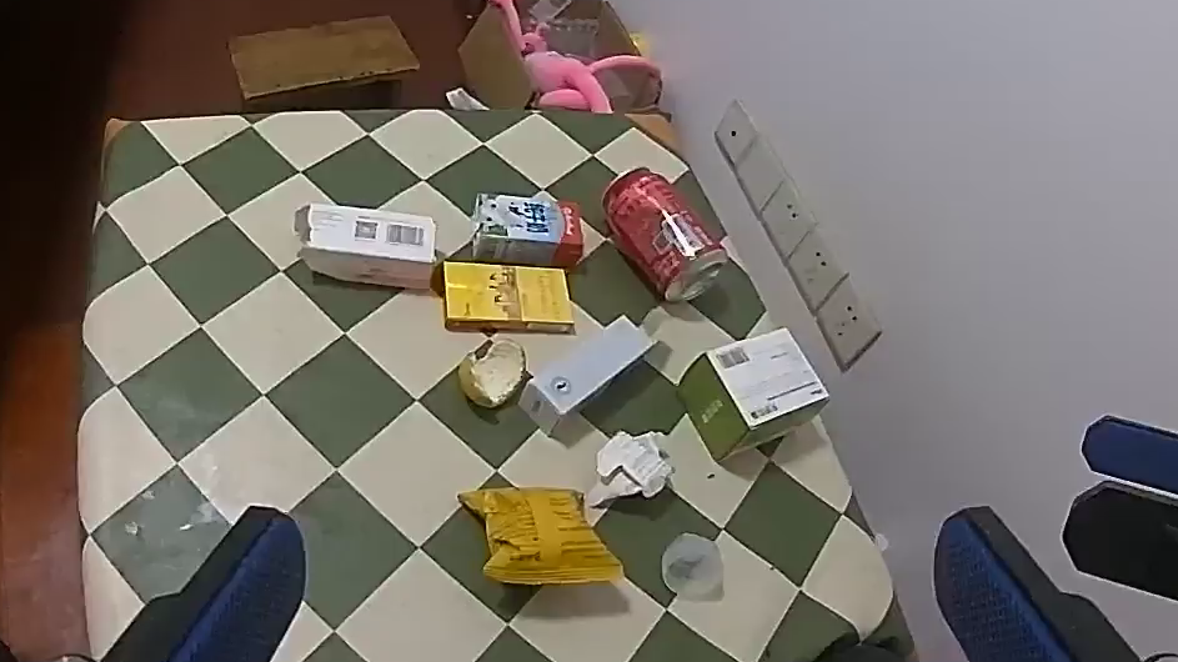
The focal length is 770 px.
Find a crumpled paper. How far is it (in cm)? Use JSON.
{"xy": [633, 467], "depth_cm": 49.9}
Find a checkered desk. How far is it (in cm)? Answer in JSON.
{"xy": [311, 442], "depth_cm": 46.7}
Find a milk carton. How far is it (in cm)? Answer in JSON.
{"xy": [530, 230], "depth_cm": 60.1}
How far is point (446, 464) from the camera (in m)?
0.491
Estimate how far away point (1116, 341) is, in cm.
62.9
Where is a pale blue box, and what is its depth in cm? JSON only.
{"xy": [586, 376], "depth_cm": 52.9}
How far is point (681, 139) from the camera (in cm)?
126.5
